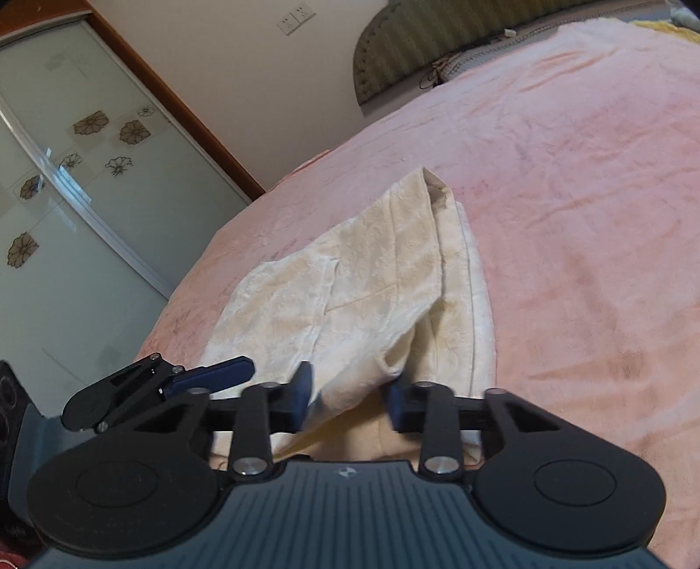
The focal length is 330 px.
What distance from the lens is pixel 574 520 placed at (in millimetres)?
36

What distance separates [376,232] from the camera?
23.9 cm

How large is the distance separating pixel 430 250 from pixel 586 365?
4.21 inches

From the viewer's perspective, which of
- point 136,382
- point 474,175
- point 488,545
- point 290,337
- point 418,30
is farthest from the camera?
point 418,30

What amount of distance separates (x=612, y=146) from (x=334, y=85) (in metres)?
1.393

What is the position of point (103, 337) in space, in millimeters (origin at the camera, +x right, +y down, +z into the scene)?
(-778, 136, 819)

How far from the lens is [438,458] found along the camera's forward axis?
0.199ft

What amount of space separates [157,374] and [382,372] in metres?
0.157

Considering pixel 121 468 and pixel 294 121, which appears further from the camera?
pixel 294 121

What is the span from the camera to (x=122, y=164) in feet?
3.564

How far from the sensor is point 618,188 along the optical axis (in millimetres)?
169

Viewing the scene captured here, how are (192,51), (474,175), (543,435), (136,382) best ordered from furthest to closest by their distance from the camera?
1. (192,51)
2. (474,175)
3. (136,382)
4. (543,435)

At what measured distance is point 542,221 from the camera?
0.202m

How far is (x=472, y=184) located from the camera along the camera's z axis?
0.291 m

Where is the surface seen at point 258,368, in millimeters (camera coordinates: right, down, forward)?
(-68, 55, 235)

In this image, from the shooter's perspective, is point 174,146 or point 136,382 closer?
point 136,382

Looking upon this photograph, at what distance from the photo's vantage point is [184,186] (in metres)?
1.356

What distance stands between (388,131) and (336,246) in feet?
1.363

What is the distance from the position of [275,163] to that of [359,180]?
128.5cm

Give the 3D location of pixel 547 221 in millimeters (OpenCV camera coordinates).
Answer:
(141, -52, 199)

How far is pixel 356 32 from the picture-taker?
108.3 centimetres

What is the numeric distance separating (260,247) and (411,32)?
3.861 ft

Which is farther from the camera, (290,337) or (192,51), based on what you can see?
(192,51)
